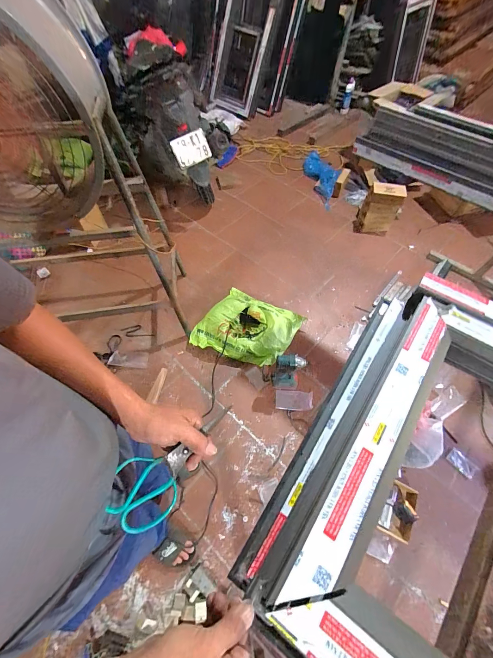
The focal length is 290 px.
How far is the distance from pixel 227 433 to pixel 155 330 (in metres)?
0.648

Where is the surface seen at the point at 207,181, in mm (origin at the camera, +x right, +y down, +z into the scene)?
(-224, -848, 1657)

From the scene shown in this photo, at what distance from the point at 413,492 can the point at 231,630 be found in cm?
113.5

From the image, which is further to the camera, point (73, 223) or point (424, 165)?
point (73, 223)

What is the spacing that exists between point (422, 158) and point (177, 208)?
146.8cm

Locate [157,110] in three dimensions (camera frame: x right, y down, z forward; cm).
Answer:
(-45.3, -110.6, 146.3)

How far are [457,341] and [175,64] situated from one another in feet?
5.412

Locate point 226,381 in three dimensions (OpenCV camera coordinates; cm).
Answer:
(-9.9, 26.0, 141.6)

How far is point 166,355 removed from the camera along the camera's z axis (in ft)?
4.791

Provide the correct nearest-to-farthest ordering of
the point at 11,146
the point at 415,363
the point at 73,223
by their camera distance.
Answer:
the point at 415,363 → the point at 11,146 → the point at 73,223

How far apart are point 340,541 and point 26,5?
47.77 inches

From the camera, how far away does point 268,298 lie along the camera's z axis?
66.61 inches

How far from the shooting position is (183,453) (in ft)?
1.379

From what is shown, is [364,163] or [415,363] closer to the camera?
[415,363]

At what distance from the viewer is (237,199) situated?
2.097 metres

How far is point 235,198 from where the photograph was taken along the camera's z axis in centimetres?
210.5

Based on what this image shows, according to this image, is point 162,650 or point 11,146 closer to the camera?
point 162,650

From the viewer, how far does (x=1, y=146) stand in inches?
31.74

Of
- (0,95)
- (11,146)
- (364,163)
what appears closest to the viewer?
(0,95)

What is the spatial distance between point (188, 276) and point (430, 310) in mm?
1387

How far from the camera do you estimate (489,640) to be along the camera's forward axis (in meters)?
0.362

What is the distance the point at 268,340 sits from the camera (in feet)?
4.629

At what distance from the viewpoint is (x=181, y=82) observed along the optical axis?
137.7 centimetres
